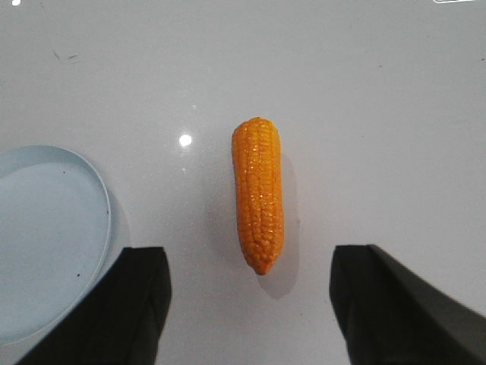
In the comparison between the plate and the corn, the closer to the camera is the corn.
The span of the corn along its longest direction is 13.5 centimetres.
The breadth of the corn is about 3.9 centimetres.
